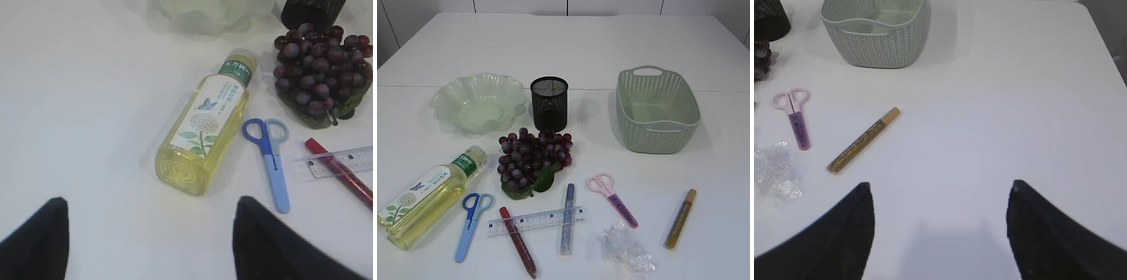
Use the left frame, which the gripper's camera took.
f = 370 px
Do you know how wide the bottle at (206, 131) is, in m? 0.061
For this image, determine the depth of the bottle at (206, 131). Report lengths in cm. 36.8
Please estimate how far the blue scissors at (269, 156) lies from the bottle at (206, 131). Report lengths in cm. 10.0
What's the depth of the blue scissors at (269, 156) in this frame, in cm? 42.0
